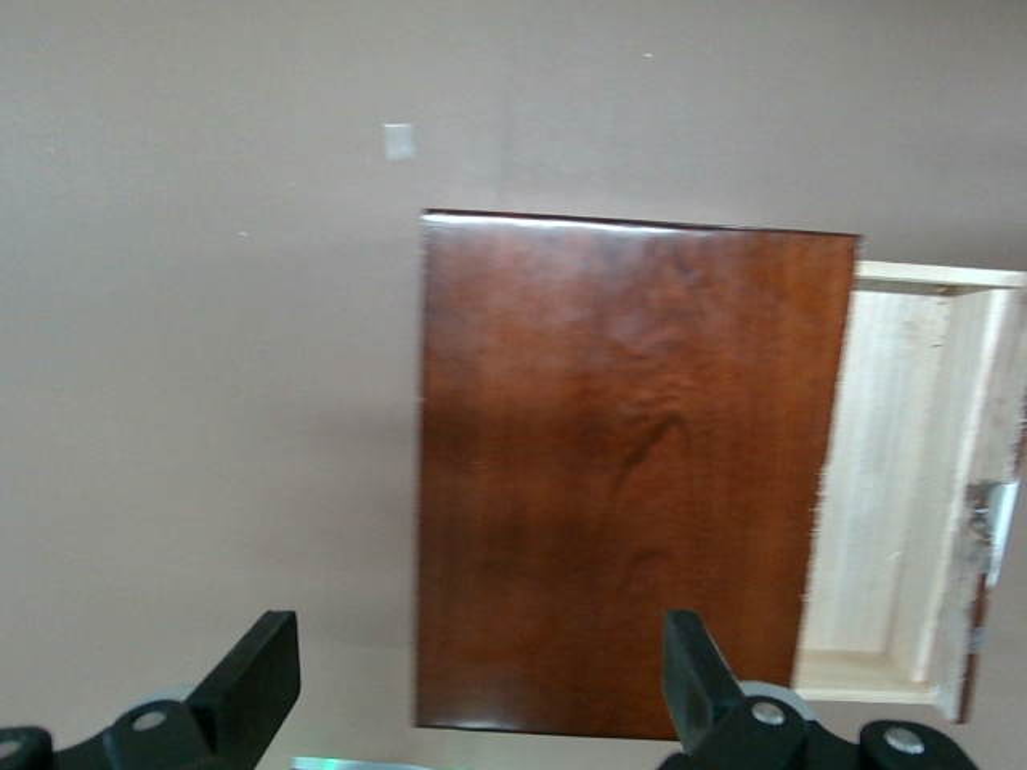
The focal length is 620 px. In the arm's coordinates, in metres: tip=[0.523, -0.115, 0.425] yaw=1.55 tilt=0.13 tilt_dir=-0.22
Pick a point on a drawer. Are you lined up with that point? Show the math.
Drawer: pixel (899, 480)
Spot straight below the gripper: (510, 416)
Gap right in the image ~ 0.299 m
Gap up in the image ~ -0.081 m
Image right, in the arm's axes = (cos(yaw), sin(yaw)) = (cos(1.55), sin(1.55)) = (0.021, 1.000)
Image up, in the arm's axes = (-sin(yaw), cos(yaw)) = (-1.000, 0.021)
Move = gap right * image right + gap up * image up = 0.299 * (0.021, 1.000) + (-0.081) * (-1.000, 0.021) = (0.087, 0.297) m
Goal = tip + move = (0.523, -0.115) + (0.087, 0.297) = (0.610, 0.182) m
Length of the move = sqrt(0.087**2 + 0.297**2) = 0.309 m
Lined up (within 0.02 m)? 0.309 >= 0.02, so no
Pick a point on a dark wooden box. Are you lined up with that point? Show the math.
Dark wooden box: pixel (633, 466)
Spot straight below the gripper: (510, 416)
Gap right in the image ~ 0.076 m
Gap up in the image ~ -0.032 m
Image right, in the arm's axes = (cos(yaw), sin(yaw)) = (cos(1.55), sin(1.55)) = (0.021, 1.000)
Image up, in the arm's axes = (-sin(yaw), cos(yaw)) = (-1.000, 0.021)
Move = gap right * image right + gap up * image up = 0.076 * (0.021, 1.000) + (-0.032) * (-1.000, 0.021) = (0.034, 0.075) m
Goal = tip + move = (0.523, -0.115) + (0.034, 0.075) = (0.557, -0.040) m
Length of the move = sqrt(0.034**2 + 0.075**2) = 0.082 m
Lined up (within 0.02 m)? 0.082 >= 0.02, so no
